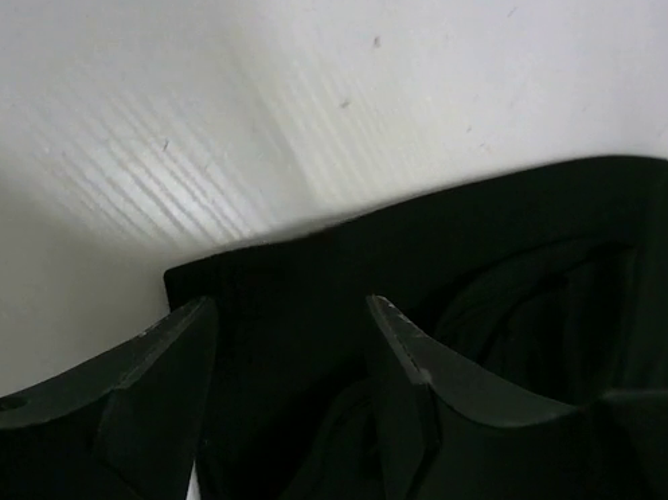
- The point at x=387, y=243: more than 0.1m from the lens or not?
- Yes
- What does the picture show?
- A dark, crumpled piece of cloth lies on a pale, scuffed surface, with two dark gripper fingers reaching in from below.
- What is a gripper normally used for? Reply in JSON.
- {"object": "gripper", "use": "grasping and holding things"}
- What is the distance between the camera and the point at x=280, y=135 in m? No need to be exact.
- The point at x=280, y=135 has a depth from the camera of 0.16m.
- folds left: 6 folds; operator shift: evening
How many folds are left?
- There are 6 folds left.
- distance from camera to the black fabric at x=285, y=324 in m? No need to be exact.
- The z-distance from the camera to the black fabric at x=285, y=324 is 0.17m.
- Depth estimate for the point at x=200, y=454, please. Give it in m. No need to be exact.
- Measured from the camera, the point at x=200, y=454 is 0.16m away.
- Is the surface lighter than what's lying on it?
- Yes, it's much lighter.
